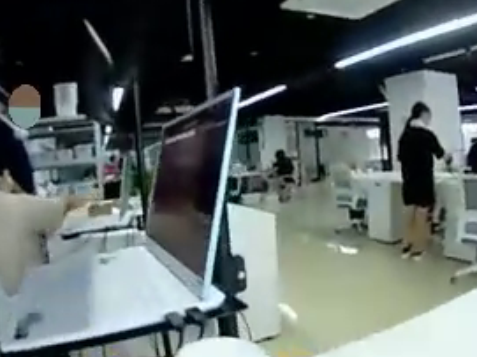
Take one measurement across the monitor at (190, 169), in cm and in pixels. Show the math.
Actual size ≈ 24.1 cm
Opposite edges: (176, 274), (200, 106)
Size in pixels = √((200 − 176)² + (274 − 106)²) = 170 px
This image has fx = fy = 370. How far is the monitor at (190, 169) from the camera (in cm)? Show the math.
Distance = focal length × actual size / size in pixels = 370 × 24.1 / 170 = 52.5 cm
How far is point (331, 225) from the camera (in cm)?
481.6
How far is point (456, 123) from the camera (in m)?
4.454
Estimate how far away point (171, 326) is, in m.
0.393
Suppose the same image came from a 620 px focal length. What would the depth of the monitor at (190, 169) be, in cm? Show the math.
Distance = focal length × actual size / size in pixels = 620 × 24.1 / 170 = 87.9 cm
